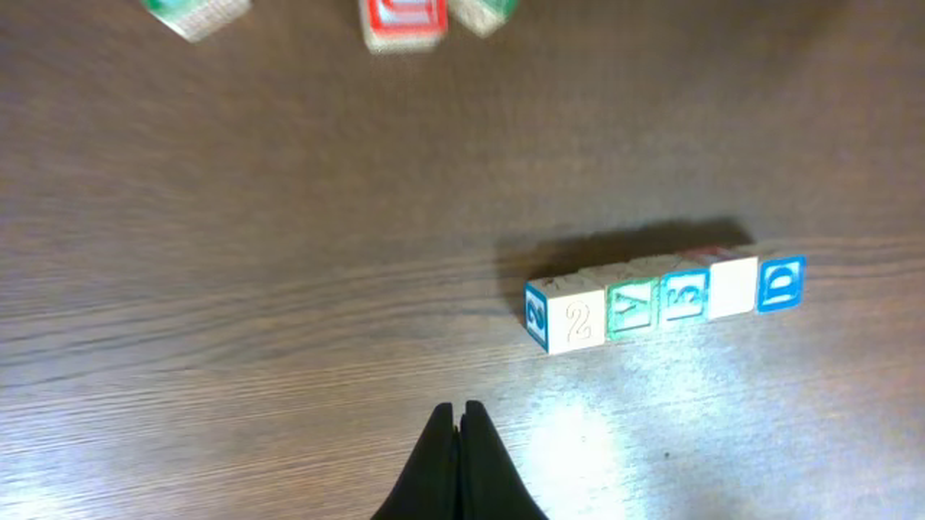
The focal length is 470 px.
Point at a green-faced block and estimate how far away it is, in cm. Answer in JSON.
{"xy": [630, 295], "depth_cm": 23.0}
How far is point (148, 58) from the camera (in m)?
0.187
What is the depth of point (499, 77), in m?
0.222
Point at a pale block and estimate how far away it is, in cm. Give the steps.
Location: (567, 308)
Edge pixels: (526, 316), (604, 312)
Size in the image = sqrt((604 - 526)^2 + (316 - 312)^2) = 78 px
Actual size ≈ 3.9 cm
Depth = focal length * actual size / size in the image = 470 * 3.9 / 78 = 23.5 cm
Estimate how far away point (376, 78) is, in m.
0.209
